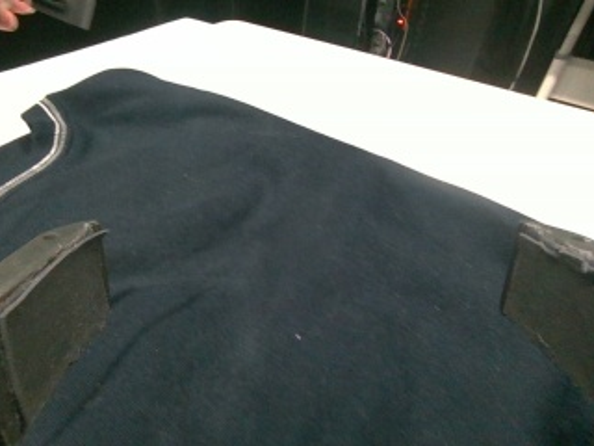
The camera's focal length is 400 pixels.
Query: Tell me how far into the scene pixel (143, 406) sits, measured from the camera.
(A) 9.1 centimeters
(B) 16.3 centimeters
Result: (B) 16.3 centimeters
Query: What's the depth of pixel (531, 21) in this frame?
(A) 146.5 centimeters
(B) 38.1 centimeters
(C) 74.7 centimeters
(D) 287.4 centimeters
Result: (A) 146.5 centimeters
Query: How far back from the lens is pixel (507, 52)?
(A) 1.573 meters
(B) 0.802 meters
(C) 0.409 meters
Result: (A) 1.573 meters
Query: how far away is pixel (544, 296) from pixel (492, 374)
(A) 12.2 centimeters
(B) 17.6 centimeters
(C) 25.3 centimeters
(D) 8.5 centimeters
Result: (A) 12.2 centimeters
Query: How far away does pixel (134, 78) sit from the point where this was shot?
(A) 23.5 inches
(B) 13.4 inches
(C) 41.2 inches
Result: (B) 13.4 inches
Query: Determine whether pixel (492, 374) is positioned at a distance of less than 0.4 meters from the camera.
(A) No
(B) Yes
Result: (B) Yes
